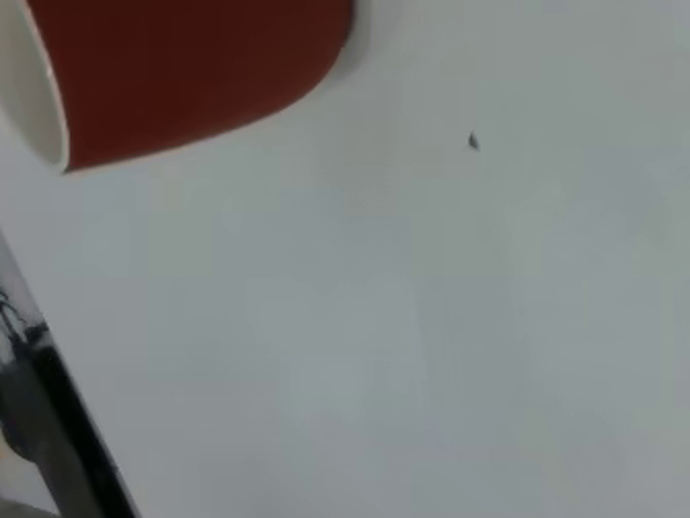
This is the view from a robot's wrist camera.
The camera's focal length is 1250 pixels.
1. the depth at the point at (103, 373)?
86 cm.
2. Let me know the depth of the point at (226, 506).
72 cm.
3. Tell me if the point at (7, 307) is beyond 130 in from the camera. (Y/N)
N.
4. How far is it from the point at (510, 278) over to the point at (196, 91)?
10 cm.
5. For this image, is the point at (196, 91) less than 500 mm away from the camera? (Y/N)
Y.
